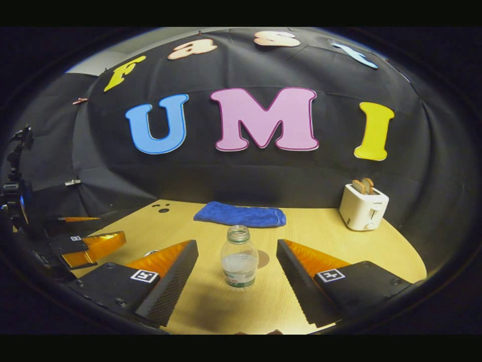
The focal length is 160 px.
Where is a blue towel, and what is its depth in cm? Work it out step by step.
Location: (217, 212)
Opposite edges: (199, 210), (286, 220)
Size in the image = √((286 − 199)² + (220 − 210)²) = 88 px
Physical size ≈ 36.1 cm
Distance from the camera = focal length × physical size ÷ size in the image = 160 × 36.1 ÷ 88 = 65.6 cm
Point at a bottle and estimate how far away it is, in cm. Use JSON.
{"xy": [239, 254], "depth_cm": 21.7}
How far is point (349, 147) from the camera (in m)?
0.52
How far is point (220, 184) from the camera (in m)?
0.69
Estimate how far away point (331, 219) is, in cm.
55.9
